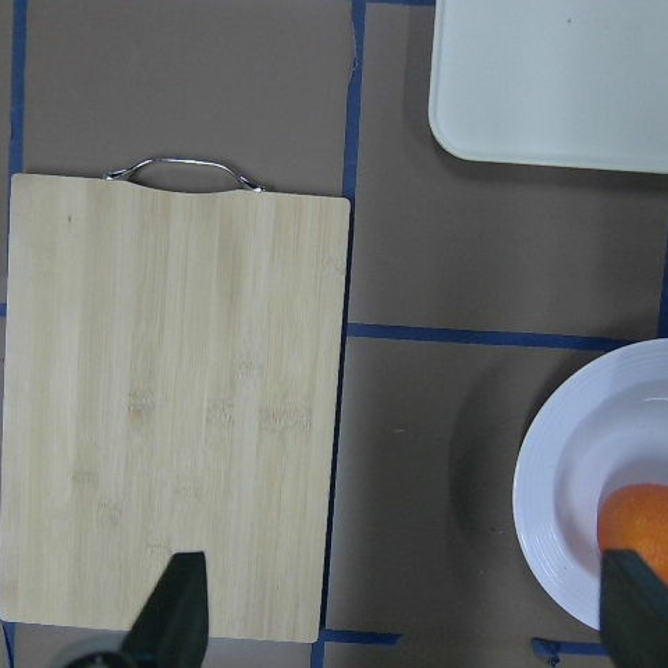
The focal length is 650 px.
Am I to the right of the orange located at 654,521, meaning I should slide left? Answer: no
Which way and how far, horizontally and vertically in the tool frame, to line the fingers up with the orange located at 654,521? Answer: 7.5 in right and 3.8 in down
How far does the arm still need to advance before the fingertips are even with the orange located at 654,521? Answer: approximately 10.3 in
